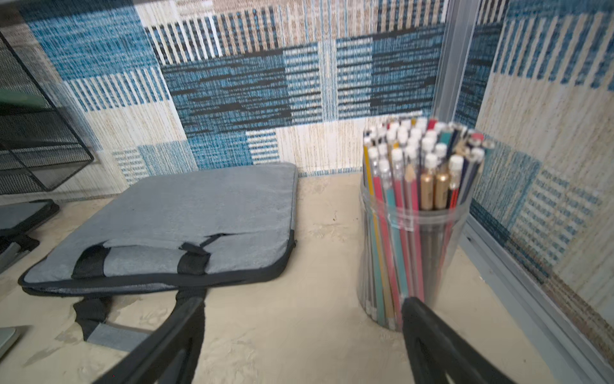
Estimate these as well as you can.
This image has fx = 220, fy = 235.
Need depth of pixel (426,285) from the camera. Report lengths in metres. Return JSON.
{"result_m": 0.195}
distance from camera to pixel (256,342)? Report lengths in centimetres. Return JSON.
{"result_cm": 23.6}
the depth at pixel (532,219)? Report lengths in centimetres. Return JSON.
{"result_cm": 29.5}
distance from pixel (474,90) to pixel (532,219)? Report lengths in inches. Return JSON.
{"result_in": 8.6}
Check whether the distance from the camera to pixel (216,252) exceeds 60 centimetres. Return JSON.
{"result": false}
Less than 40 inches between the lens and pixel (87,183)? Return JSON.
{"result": true}
